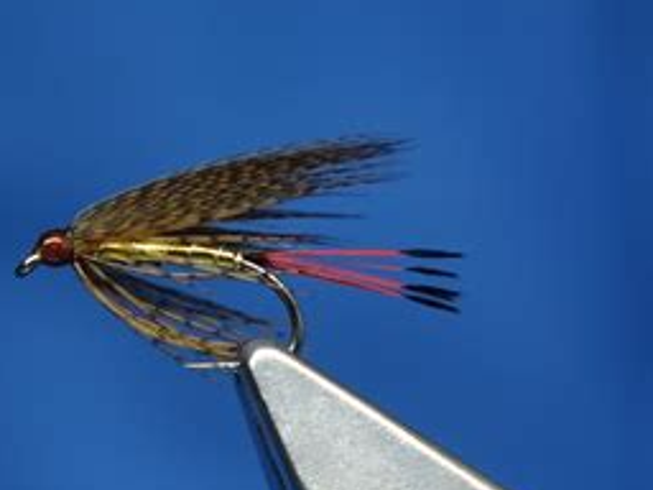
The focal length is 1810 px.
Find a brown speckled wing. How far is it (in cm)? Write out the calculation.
Position in the image: (235, 190)
Edges: (72, 228), (401, 146)
Size in the image = √((401 - 72)² + (228 - 146)²) = 339 px
Real size ≈ 1.6 cm
Depth = focal length · real size / size in the image = 1810 · 1.6 / 339 = 8.5 cm
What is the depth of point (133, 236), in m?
0.087
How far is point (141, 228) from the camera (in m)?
0.086
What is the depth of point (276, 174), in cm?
8.5
